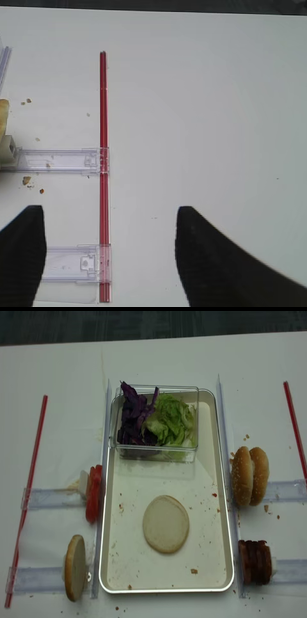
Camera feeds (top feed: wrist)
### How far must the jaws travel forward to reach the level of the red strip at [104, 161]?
10.7 in in the pointing direction.

